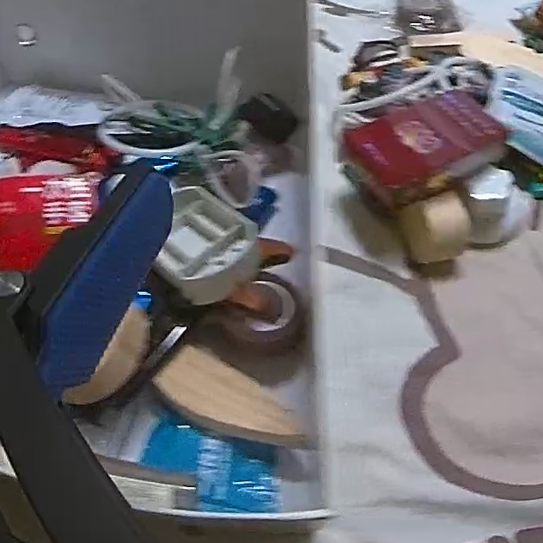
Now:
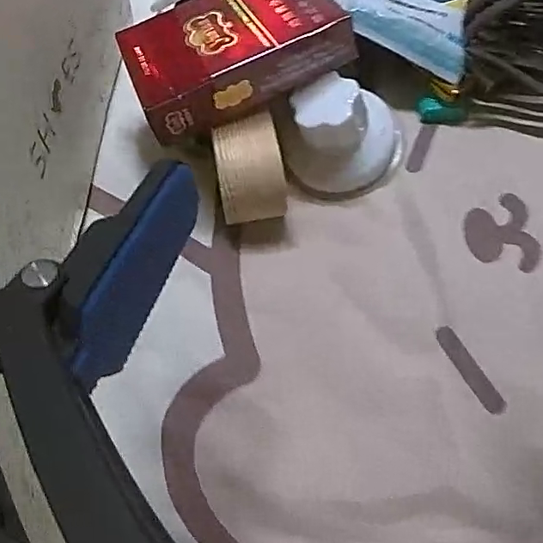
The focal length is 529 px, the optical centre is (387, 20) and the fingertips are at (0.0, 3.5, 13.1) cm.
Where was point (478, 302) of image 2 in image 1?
out of view
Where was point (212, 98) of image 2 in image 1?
[427, 181]
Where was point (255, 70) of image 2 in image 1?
[456, 165]
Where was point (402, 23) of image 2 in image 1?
[527, 133]
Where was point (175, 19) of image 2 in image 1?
[389, 125]
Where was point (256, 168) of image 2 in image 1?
[451, 228]
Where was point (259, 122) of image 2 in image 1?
[449, 197]
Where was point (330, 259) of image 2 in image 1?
[490, 284]
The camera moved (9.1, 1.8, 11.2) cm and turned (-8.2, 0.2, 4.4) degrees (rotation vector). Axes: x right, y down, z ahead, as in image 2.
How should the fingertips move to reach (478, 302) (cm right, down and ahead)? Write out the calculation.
In image 1: out of view, so can't triangulate
Estimated depth ≈ 16.9 cm
Right of the camera ≈ 3.3 cm
Down from the camera ≈ 10.2 cm
Offset = (right, down, depth) - fingertips = (3.3, 10.2, 16.9) - (0.0, 3.5, 13.1) = (3.3, 6.7, 3.8) cm
Would the fingertips close on that exact spot? no
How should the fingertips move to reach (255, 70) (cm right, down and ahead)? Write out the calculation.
In image 1: (456, 165)
Lens distortion: small
Corrected for the turn = (456, 165) rotated by (8.2, -0.2, -4.4) degrees = (460, 81)
Parallax in x = 460 - 255 = 205 px
Pixels from centre = 460 - 387 = 73 px
Depth = (focal length · move right - pixels from centre · move ahead) / parallax = (529 · 9.1 - 73 · 11.2) / 205 = (4813.9 - 817.6) / 205 = 3996.3 / 205 = 19.5 cm
Right of the camera = (x - centre x) · depth / focal length = (255 - 387) · 19.5 / 529 = -4.9 cm
Down from the camera = (y - centre y) · depth / focal length = (70 - 20) · 19.5 / 529 = 1.8 cm
Offset = (right, down, depth) - fingertips = (-4.9, 1.8, 19.5) - (0.0, 3.5, 13.1) = (-4.9, -1.7, 6.4) cm
Would the fingertips close on that exact spot? no
